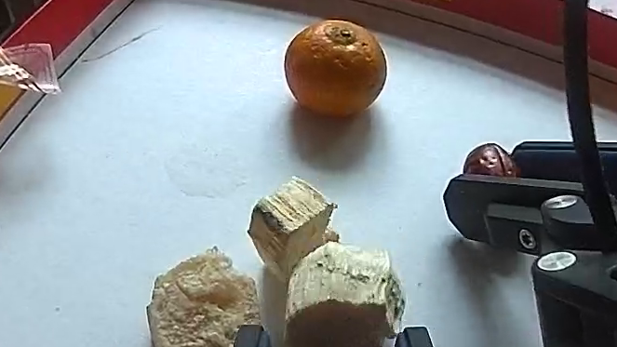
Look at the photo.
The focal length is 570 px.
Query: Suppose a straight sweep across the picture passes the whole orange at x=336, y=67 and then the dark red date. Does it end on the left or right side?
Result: right
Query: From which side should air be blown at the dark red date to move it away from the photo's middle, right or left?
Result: left
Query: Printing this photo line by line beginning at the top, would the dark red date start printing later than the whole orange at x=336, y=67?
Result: yes
